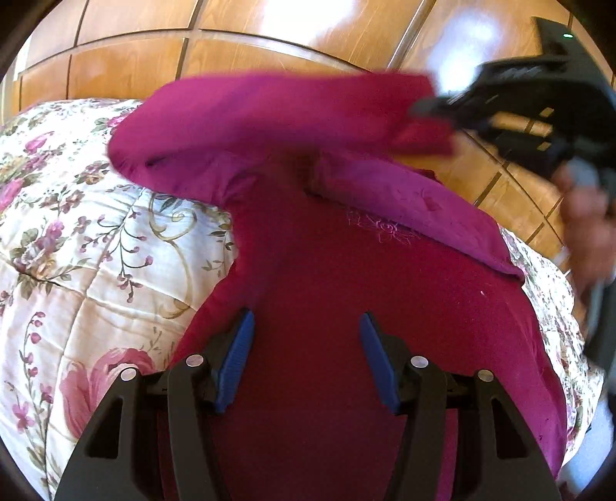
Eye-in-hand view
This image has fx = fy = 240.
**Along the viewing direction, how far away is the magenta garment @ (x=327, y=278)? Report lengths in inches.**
5.7

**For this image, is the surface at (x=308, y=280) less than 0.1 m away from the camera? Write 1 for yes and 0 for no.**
0

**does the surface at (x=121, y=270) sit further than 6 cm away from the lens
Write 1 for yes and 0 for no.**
1

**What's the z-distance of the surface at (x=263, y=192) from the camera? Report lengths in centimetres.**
16.9

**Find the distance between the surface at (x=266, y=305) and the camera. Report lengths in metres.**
0.120

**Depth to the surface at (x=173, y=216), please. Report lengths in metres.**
0.144

